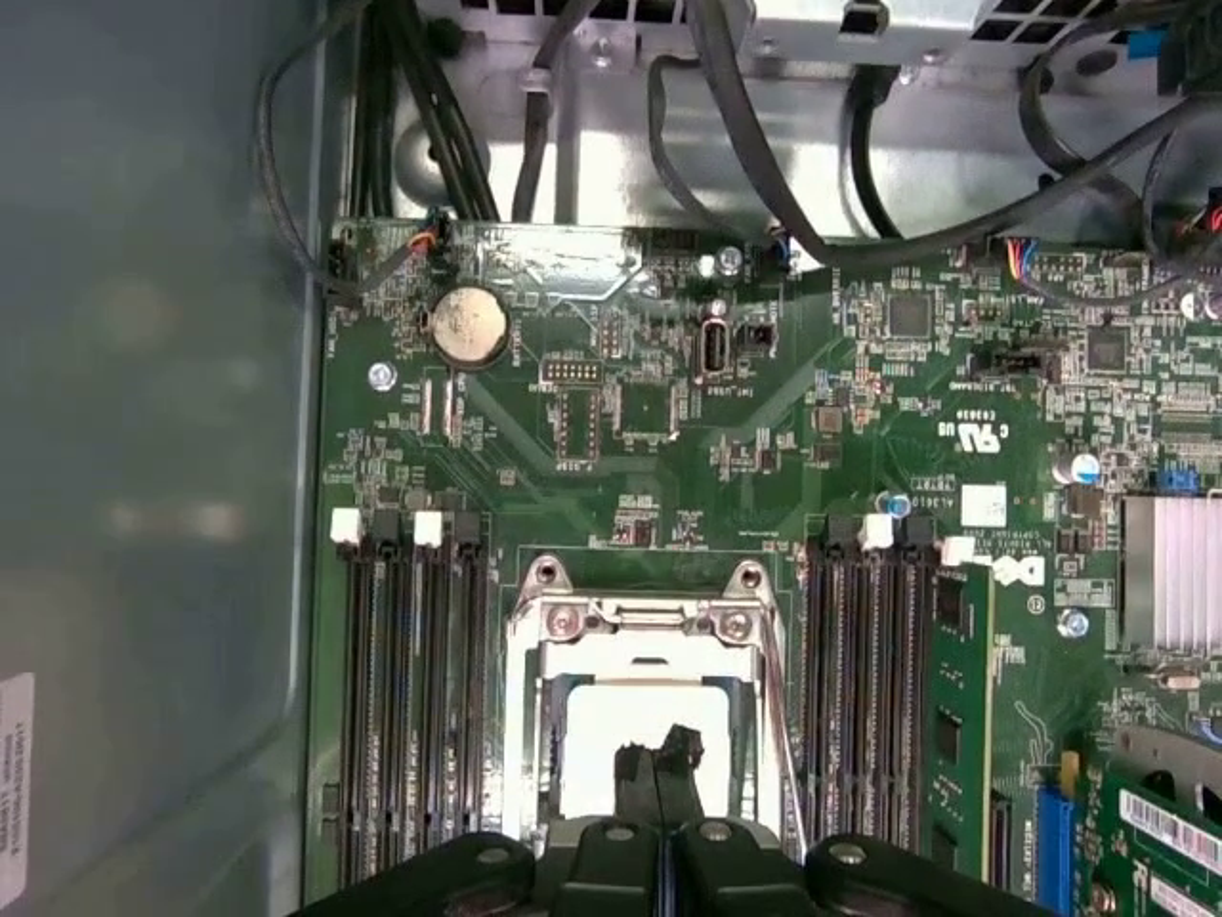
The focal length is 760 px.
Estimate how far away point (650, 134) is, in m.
0.221
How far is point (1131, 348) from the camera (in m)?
0.217
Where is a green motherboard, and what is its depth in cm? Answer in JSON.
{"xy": [927, 447], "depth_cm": 21.4}
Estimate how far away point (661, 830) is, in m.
0.117
